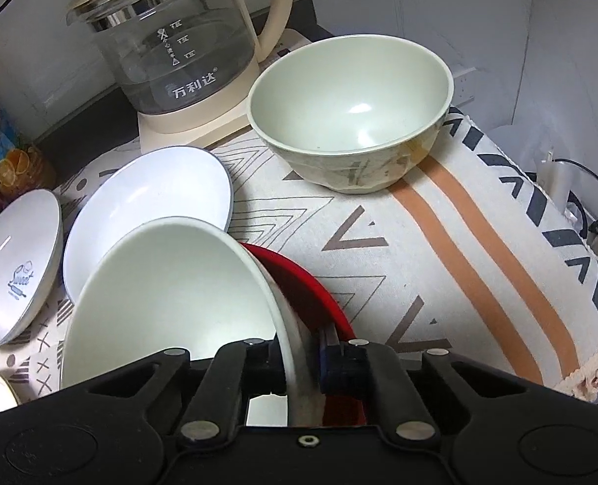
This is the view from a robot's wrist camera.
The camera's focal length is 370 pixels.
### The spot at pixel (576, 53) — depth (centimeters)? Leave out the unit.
55.3

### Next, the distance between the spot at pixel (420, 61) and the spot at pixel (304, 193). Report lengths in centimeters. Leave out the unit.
14.5

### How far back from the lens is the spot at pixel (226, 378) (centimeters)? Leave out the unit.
7.8

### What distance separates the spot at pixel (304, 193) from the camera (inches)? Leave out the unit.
11.8

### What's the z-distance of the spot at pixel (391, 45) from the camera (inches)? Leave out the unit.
10.6

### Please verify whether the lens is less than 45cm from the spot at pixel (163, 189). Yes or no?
yes

